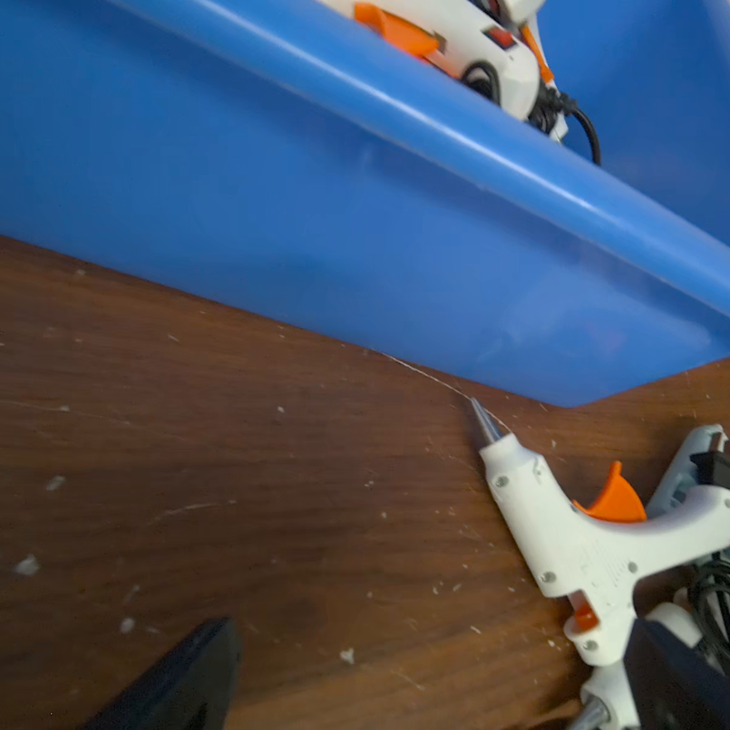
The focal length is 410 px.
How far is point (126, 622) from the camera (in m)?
0.129
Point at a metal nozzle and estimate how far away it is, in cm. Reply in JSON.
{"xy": [490, 429], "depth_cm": 19.9}
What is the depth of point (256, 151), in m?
0.101
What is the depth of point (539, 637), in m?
0.187
